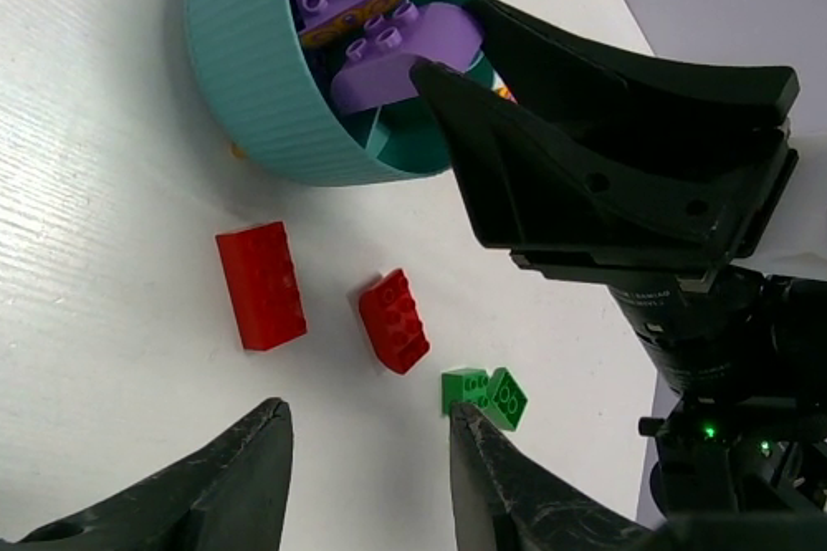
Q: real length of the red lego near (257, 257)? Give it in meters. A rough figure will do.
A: Roughly 0.06 meters.
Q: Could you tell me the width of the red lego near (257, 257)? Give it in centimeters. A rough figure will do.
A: My estimate is 3 centimeters.
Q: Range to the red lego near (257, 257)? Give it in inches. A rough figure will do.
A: The red lego near (257, 257) sits about 13 inches away.
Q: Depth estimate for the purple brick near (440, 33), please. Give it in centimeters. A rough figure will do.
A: 24 centimeters, roughly.
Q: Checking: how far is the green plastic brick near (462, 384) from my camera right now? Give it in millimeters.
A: It's about 482 millimeters away.
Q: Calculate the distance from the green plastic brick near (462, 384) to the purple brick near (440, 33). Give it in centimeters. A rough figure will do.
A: 28 centimeters or so.
